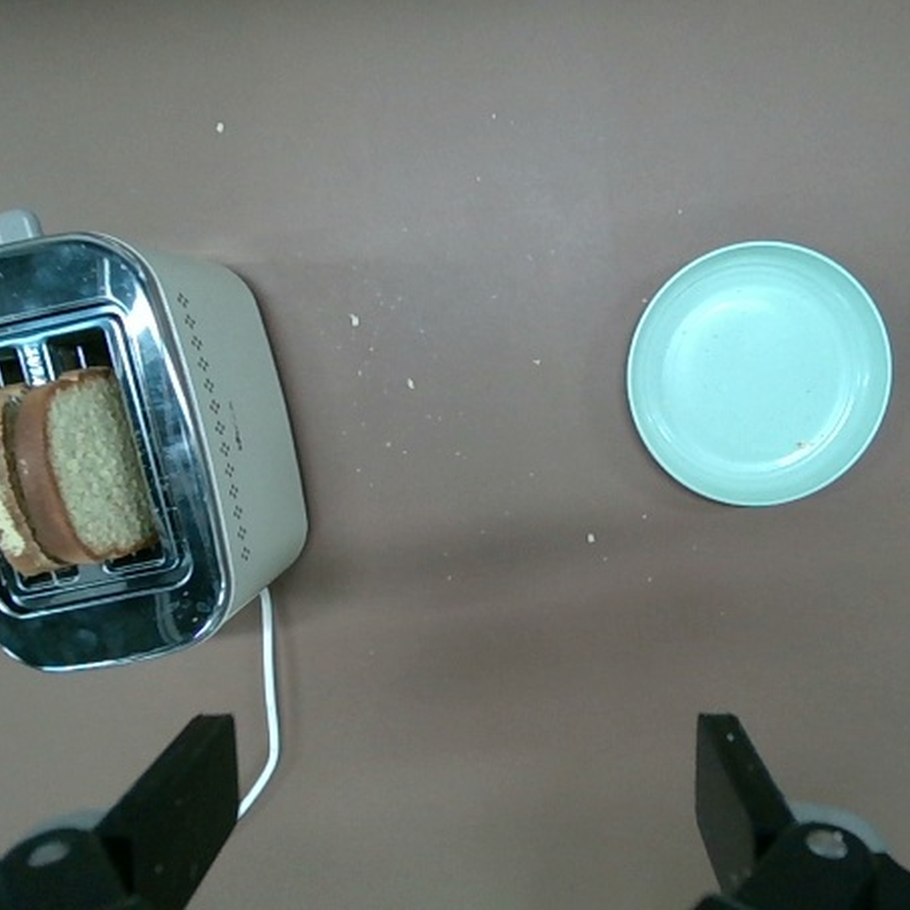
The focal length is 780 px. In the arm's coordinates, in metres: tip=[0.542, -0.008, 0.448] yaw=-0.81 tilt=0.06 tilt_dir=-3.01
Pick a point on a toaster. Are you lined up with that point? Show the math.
Toaster: pixel (25, 311)
Spot straight below the gripper: (526, 434)
Gap right in the image ≈ -0.273 m
Gap up in the image ≈ 0.099 m
Image right, in the arm's axes = (cos(yaw), sin(yaw)) = (cos(-0.81), sin(-0.81)) = (0.689, -0.724)
Image up, in the arm's axes = (-sin(yaw), cos(yaw)) = (0.724, 0.689)
Move = gap right × image right + gap up × image up = -0.273 × (0.689, -0.724) + 0.099 × (0.724, 0.689) = (-0.116, 0.266) m
Goal = tip + move = (0.542, -0.008) + (-0.116, 0.266) = (0.426, 0.258) m
Length of the move = √((-0.116)² + 0.266²) = 0.290 m
Lined up (within 0.02 m)? 0.290 ≥ 0.02, so no
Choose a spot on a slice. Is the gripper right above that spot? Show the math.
Slice: pixel (83, 486)
Spot straight below the gripper: (526, 434)
Gap right in the image ≈ -0.233 m
Gap up in the image ≈ 0.003 m
Image right, in the arm's axes = (cos(yaw), sin(yaw)) = (cos(-0.81), sin(-0.81)) = (0.689, -0.724)
Image up, in the arm's axes = (-sin(yaw), cos(yaw)) = (0.724, 0.689)
Move = gap right × image right + gap up × image up = -0.233 × (0.689, -0.724) + 0.003 × (0.724, 0.689) = (-0.158, 0.171) m
Goal = tip + move = (0.542, -0.008) + (-0.158, 0.171) = (0.384, 0.163) m
Length of the move = √((-0.158)² + 0.171²) = 0.233 m
Lined up (within 0.02 m)? 0.233 ≥ 0.02, so no
